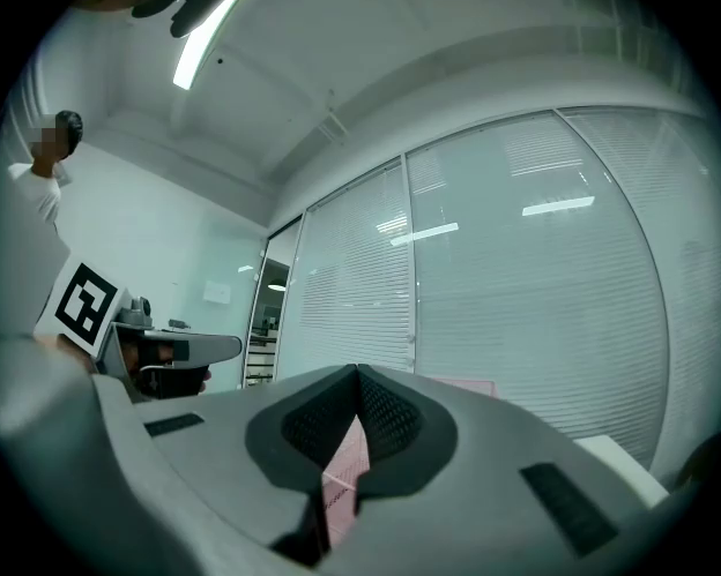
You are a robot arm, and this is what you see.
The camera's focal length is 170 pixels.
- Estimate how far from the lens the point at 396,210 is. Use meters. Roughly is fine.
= 0.94
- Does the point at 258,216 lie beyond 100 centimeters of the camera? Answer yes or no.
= yes
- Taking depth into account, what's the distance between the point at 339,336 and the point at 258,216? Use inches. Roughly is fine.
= 89
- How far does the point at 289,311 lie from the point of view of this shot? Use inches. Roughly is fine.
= 54
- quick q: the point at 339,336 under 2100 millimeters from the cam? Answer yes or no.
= yes
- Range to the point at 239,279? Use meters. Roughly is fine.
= 1.89
